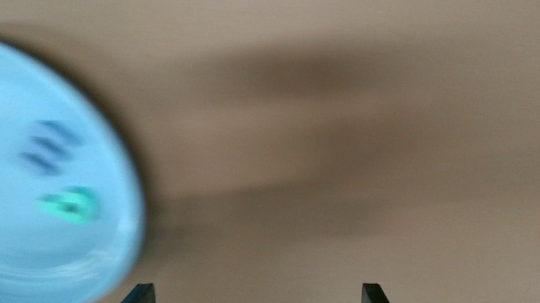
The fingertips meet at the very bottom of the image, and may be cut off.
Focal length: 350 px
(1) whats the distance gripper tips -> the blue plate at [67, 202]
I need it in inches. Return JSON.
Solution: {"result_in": 6.2}
